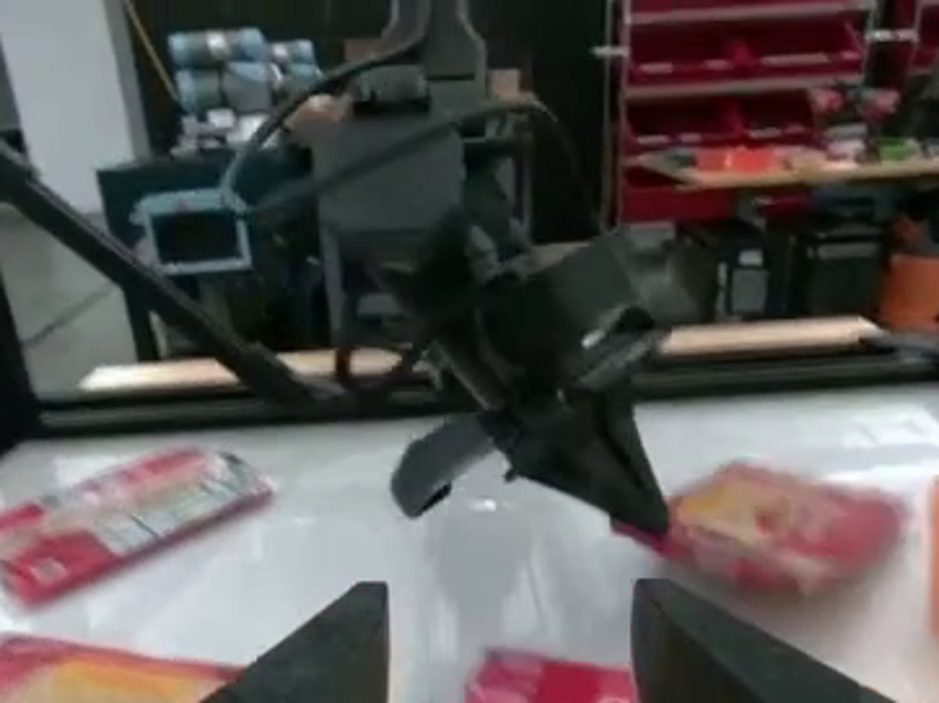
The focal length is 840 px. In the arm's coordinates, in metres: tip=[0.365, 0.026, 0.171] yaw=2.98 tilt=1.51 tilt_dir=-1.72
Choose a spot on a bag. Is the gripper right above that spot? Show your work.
Bag: pixel (771, 527)
Spot straight below the gripper: below the image
Gap right in the image ≈ 0.154 m
Gap up in the image ≈ 0.296 m
Image right, in the arm's axes = (cos(yaw), sin(yaw)) = (cos(2.98), sin(2.98)) = (-0.987, 0.161)
Image up, in the arm's axes = (-sin(yaw), cos(yaw)) = (-0.161, -0.987)
Move = gap right × image right + gap up × image up = 0.154 × (-0.987, 0.161) + 0.296 × (-0.161, -0.987) = (-0.200, -0.267) m
New position = tip + move = (0.365, 0.026) + (-0.200, -0.267) = (0.165, -0.241) m
Distance to move = √((-0.200)² + (-0.267)²) = 0.334 m
Lined up (within 0.02 m)? 0.334 ≥ 0.02, so no
